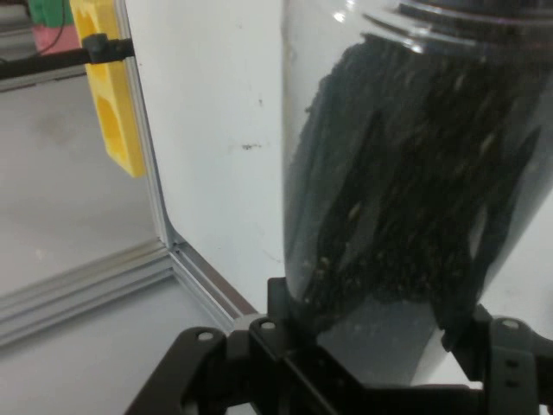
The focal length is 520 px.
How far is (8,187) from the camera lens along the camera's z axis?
119.3 centimetres

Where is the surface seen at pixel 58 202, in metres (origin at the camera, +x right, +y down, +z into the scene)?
(-0.477, -0.010, 1.150)

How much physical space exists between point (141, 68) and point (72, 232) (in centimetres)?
51.9

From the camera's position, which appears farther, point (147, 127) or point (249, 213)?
point (147, 127)

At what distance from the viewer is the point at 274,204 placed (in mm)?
493

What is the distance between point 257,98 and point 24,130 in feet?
3.818

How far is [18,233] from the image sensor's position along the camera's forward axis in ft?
3.475

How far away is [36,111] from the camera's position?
1.498 metres

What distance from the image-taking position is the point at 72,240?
1.044m

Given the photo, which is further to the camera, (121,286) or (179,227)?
(121,286)

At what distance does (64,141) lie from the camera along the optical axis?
1.366 metres

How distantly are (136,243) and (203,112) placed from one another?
1.535 feet

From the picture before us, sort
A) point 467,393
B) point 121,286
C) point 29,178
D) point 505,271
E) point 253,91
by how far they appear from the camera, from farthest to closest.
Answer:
point 29,178 → point 121,286 → point 253,91 → point 505,271 → point 467,393

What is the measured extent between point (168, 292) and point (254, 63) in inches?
22.29

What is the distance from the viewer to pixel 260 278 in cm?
57.9

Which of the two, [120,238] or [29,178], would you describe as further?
[29,178]

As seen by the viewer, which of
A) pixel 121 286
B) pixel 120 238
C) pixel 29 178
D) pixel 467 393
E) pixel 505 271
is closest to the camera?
pixel 467 393

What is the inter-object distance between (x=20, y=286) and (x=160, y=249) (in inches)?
9.96

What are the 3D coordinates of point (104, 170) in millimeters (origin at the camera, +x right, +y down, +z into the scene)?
(-412, -87, 1259)

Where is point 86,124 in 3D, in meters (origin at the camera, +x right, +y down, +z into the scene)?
(-0.522, -0.229, 1.447)

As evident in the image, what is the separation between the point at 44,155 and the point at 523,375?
4.477ft

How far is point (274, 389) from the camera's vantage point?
4.74 inches

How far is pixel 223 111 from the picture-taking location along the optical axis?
518 millimetres
